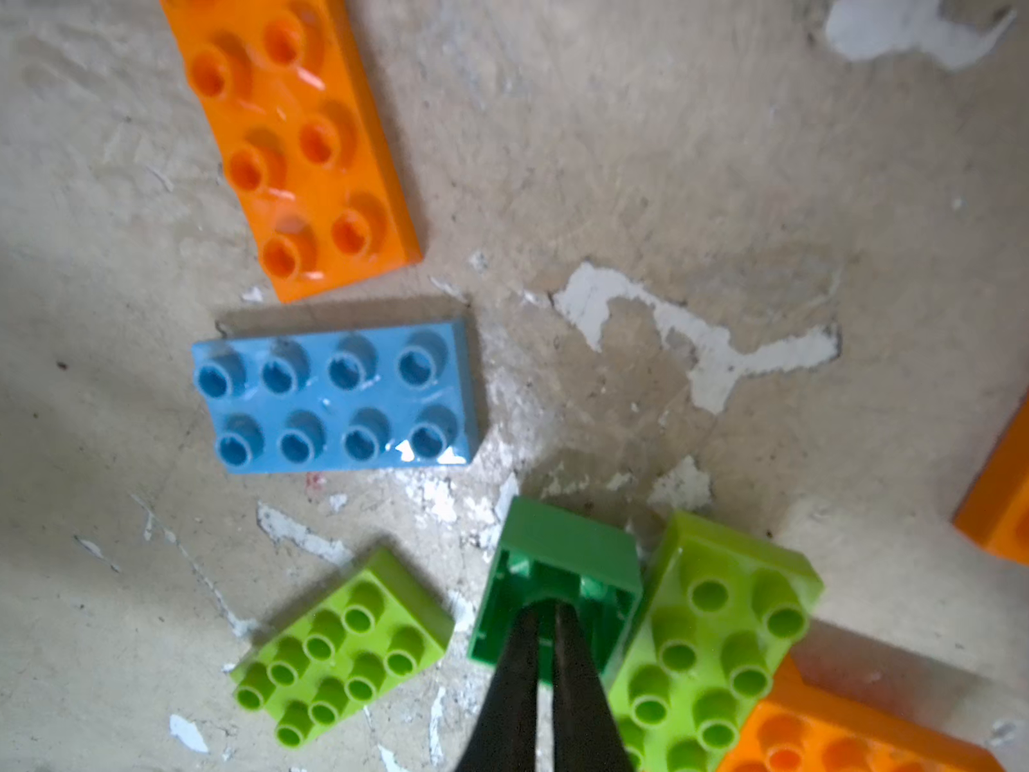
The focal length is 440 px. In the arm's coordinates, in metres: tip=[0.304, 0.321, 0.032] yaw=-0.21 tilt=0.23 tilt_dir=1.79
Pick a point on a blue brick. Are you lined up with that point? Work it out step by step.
Blue brick: at (357, 397)
Spot straight below the gripper: (545, 619)
Offset right in the image ≈ -0.044 m
Offset up in the image ≈ 0.045 m
Image right, in the arm's axes = (cos(yaw), sin(yaw)) = (cos(-0.21), sin(-0.21)) = (0.978, -0.208)
Image up, in the arm's axes = (-sin(yaw), cos(yaw)) = (0.208, 0.978)
Move = offset right × image right + offset up × image up = -0.044 × (0.978, -0.208) + 0.045 × (0.208, 0.978) = (-0.034, 0.053) m
New position = tip + move = (0.304, 0.321) + (-0.034, 0.053) = (0.270, 0.374) m
Distance to move = √((-0.034)² + 0.053²) = 0.063 m
Lined up (within 0.02 m)? 0.063 ≥ 0.02, so no
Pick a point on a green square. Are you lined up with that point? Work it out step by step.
Green square: at (566, 558)
Spot straight below the gripper: (545, 619)
Offset right in the image ≈ 0.005 m
Offset up in the image ≈ 0.016 m
Image right, in the arm's axes = (cos(yaw), sin(yaw)) = (cos(-0.21), sin(-0.21)) = (0.978, -0.208)
Image up, in the arm's axes = (-sin(yaw), cos(yaw)) = (0.208, 0.978)
Move = offset right × image right + offset up × image up = 0.005 × (0.978, -0.208) + 0.016 × (0.208, 0.978) = (0.008, 0.015) m
New position = tip + move = (0.304, 0.321) + (0.008, 0.015) = (0.312, 0.336) m
Distance to move = √(0.008² + 0.015²) = 0.017 m
Lined up (within 0.02 m)? 0.017 < 0.02, so yes
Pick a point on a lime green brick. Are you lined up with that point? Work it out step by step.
Lime green brick: at (373, 634)
Spot straight below the gripper: (545, 619)
Offset right in the image ≈ -0.048 m
Offset up in the image ≈ -0.018 m
Image right, in the arm's axes = (cos(yaw), sin(yaw)) = (cos(-0.21), sin(-0.21)) = (0.978, -0.208)
Image up, in the arm's axes = (-sin(yaw), cos(yaw)) = (0.208, 0.978)
Move = offset right × image right + offset up × image up = -0.048 × (0.978, -0.208) + (-0.018) × (0.208, 0.978) = (-0.051, -0.008) m
New position = tip + move = (0.304, 0.321) + (-0.051, -0.008) = (0.253, 0.313) m
Distance to move = √((-0.051)² + (-0.008)²) = 0.052 m
Lined up (within 0.02 m)? 0.052 ≥ 0.02, so no
